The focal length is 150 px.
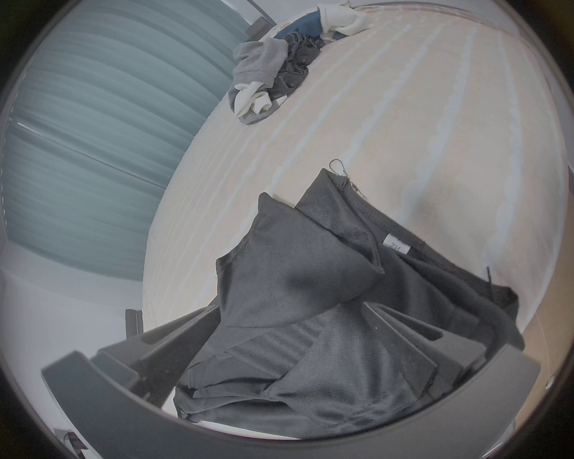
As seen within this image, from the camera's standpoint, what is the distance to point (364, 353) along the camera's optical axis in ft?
0.271

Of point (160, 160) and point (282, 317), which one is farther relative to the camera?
point (160, 160)

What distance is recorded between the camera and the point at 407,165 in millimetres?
108

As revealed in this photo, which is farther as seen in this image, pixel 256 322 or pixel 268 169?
pixel 268 169

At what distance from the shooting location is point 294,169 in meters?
0.188

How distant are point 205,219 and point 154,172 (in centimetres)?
148.0

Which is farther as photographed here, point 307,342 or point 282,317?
point 282,317

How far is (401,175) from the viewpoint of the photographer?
111 mm

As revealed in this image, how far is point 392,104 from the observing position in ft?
0.408

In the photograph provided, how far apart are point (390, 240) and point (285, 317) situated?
0.359ft

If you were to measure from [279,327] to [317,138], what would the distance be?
0.222 metres

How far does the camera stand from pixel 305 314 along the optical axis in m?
0.120

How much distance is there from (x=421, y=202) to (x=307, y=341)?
0.474 feet

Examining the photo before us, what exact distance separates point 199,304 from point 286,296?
20.6 centimetres

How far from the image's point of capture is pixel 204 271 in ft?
0.849

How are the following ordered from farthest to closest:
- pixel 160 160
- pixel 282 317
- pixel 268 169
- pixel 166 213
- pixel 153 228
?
pixel 160 160 → pixel 153 228 → pixel 166 213 → pixel 268 169 → pixel 282 317

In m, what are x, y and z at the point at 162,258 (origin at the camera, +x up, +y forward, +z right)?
(-0.120, 0.533, -0.519)

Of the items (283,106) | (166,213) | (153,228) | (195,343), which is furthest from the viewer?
(153,228)

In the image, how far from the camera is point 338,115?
16.8 centimetres

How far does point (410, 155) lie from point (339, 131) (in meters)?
0.089

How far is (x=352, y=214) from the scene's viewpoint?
127mm

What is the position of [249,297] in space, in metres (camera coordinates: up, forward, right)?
(-0.076, 0.164, -0.042)

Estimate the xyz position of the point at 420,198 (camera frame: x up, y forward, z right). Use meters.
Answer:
(0.024, 0.097, 0.105)
